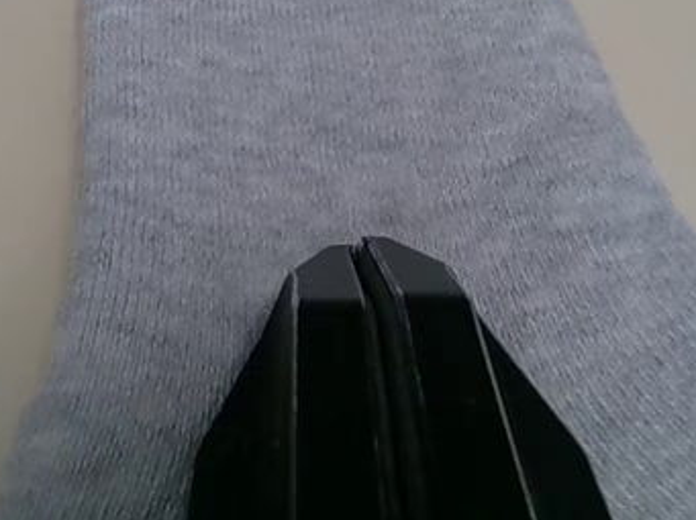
- How far away from the viewer does pixel (337, 321) sit?
- From the viewpoint of this photo, pixel (337, 321) is 2.8 in away.
- Give the range difference of pixel (339, 17) relative to pixel (284, 223).
- Relative to the camera, pixel (339, 17) is deeper than pixel (284, 223) by 0.9 in.
- Estimate how far pixel (284, 223) lies from pixel (337, 321) in the physical scene.
- The 3D distance between pixel (337, 321) and pixel (284, 223) comes to 1.3 in.
- depth from camera for pixel (86, 378)
- Pixel (86, 378) sits 3.4 in from the camera.
- how far away is pixel (121, 496) from pixel (470, 343)
- The 3D distance between pixel (470, 343) and pixel (121, 496) comes to 1.4 in.
